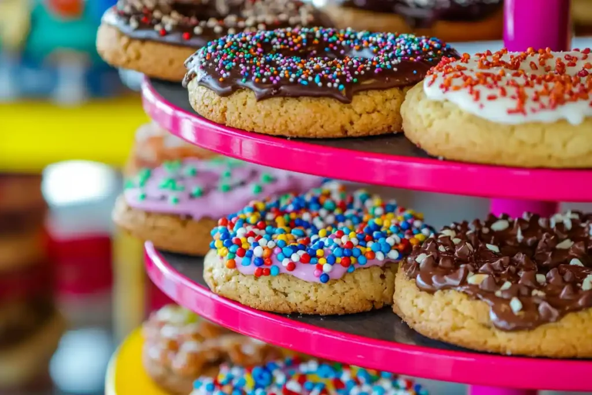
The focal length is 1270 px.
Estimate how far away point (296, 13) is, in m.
0.54
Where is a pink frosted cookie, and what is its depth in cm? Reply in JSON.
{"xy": [314, 253], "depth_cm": 44.5}
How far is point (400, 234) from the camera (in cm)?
46.7
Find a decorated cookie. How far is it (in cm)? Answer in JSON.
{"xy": [309, 79], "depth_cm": 42.5}
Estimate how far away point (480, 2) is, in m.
0.56
